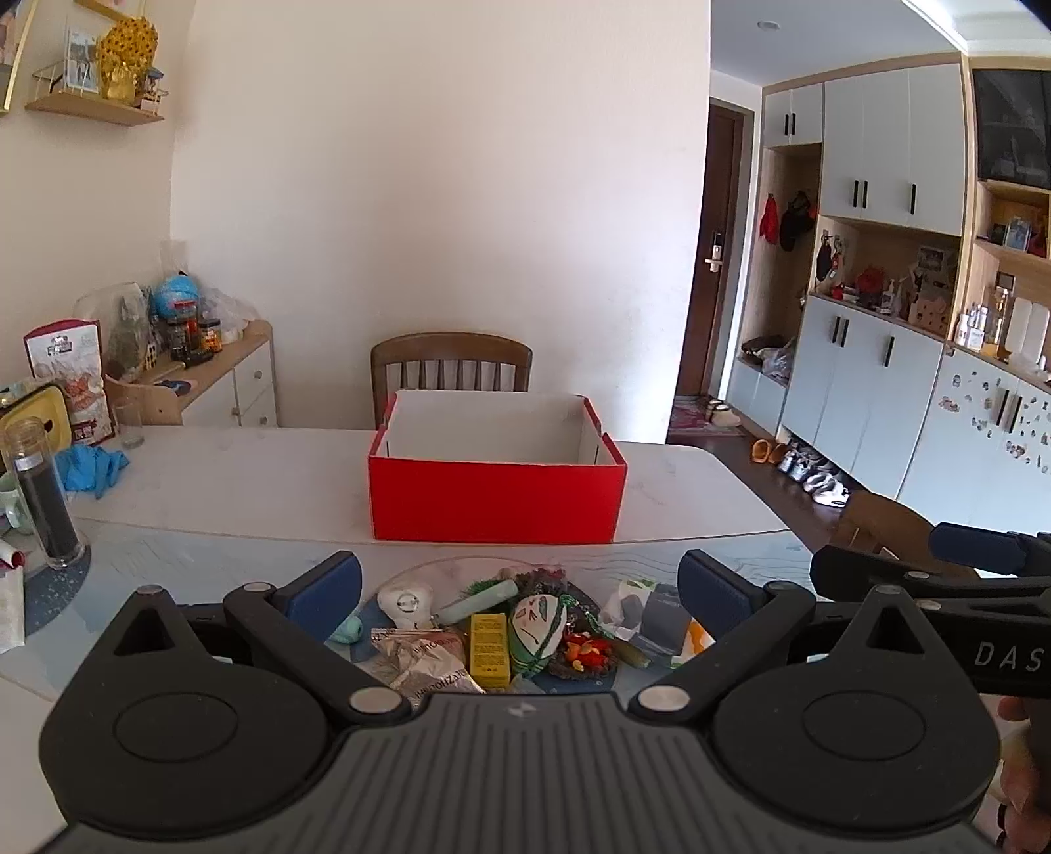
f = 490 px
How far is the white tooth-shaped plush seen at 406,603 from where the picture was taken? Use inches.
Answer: 16.8 in
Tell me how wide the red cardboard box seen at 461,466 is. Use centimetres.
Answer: 27.8 cm
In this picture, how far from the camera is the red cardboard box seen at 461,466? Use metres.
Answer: 0.508 m
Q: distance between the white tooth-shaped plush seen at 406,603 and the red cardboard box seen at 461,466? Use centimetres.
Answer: 15.3 cm
